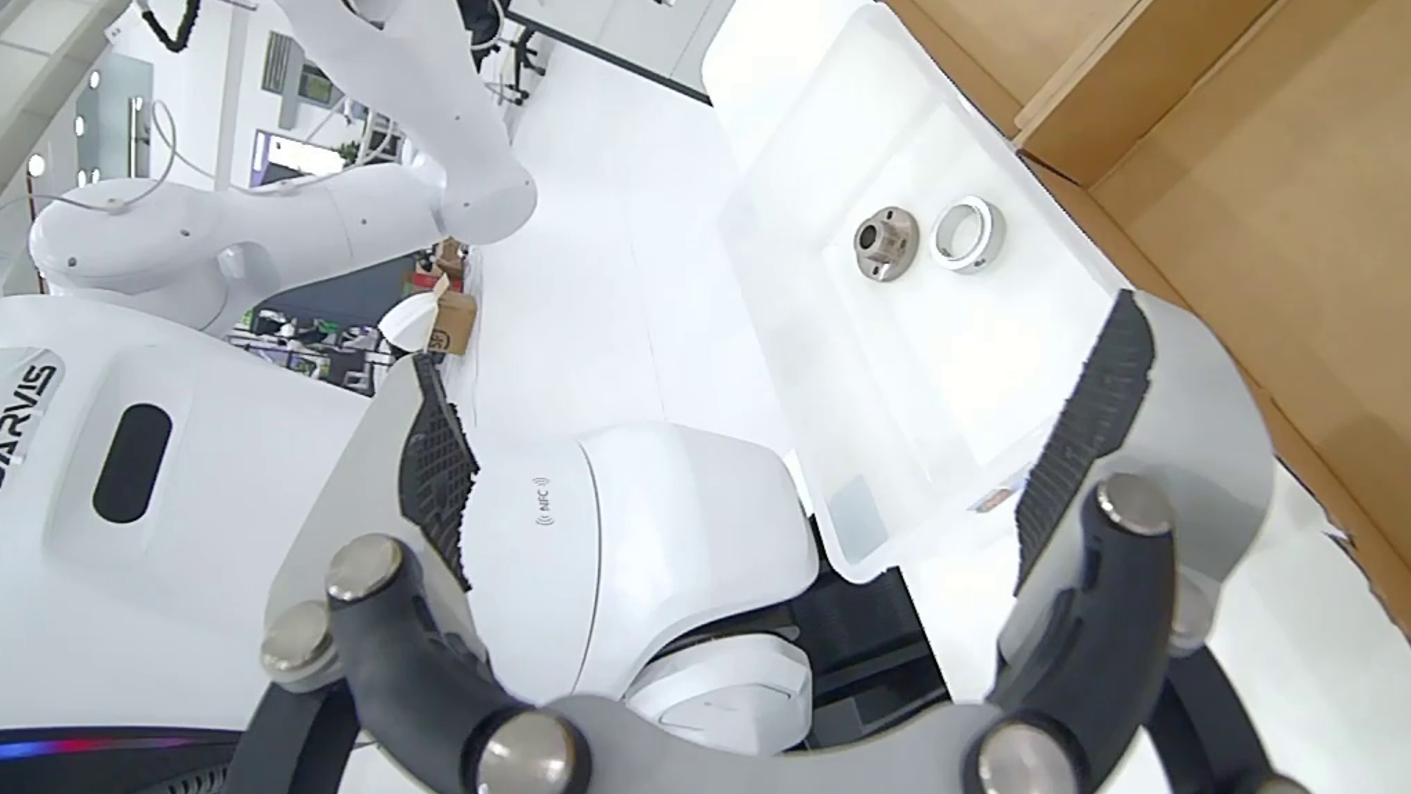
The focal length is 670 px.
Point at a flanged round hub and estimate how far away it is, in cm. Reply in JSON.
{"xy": [887, 242], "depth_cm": 46.9}
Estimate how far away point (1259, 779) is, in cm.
6.2
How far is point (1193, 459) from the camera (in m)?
0.077
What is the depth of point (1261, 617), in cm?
26.9
